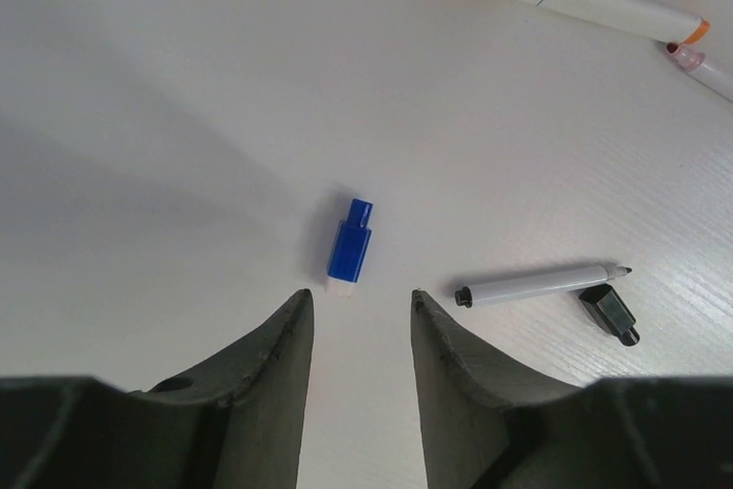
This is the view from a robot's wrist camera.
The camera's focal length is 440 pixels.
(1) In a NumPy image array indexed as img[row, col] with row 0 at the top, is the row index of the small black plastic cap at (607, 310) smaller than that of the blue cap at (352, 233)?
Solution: no
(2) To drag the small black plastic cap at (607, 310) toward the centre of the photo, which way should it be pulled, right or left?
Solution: left
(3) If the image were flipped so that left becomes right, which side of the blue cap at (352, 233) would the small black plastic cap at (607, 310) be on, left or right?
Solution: left
